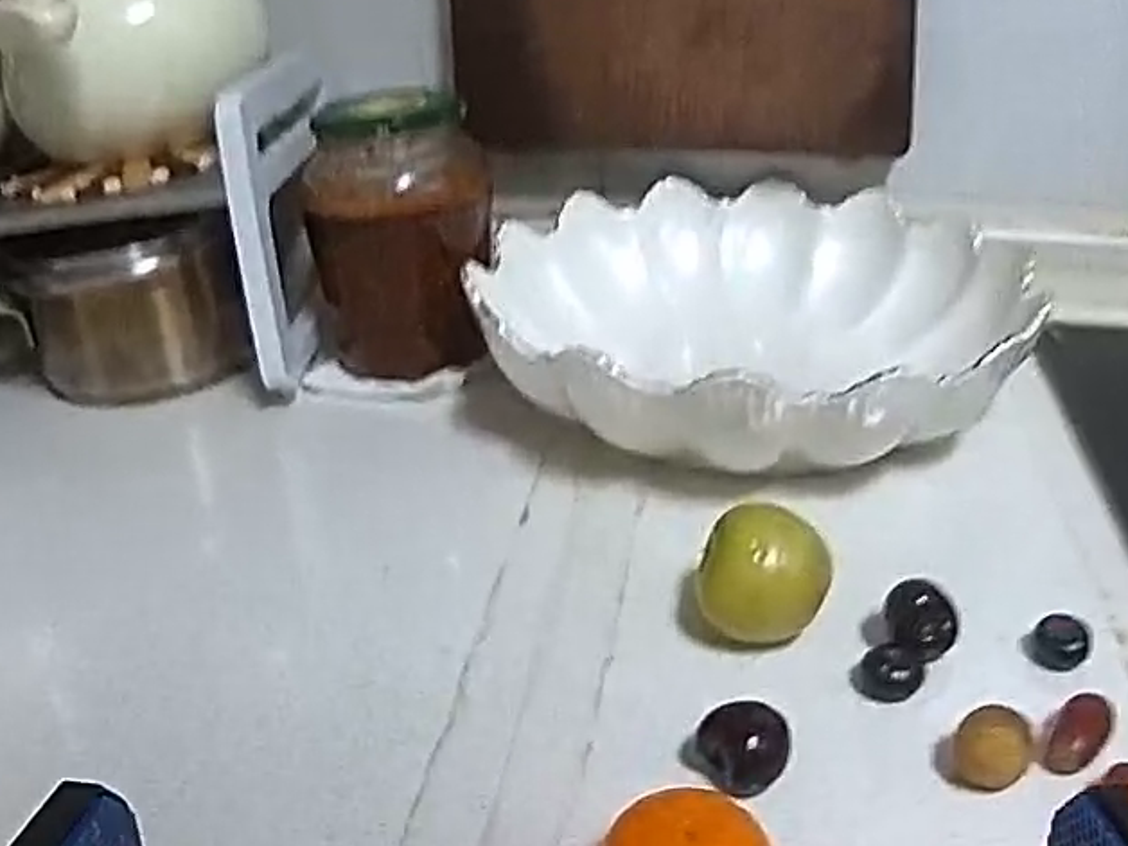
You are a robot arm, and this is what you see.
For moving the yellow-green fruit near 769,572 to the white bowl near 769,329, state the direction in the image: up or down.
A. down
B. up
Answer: B
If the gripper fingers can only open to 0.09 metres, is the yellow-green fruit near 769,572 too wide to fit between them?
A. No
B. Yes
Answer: A
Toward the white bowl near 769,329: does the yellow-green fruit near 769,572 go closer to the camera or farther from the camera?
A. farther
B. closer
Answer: A
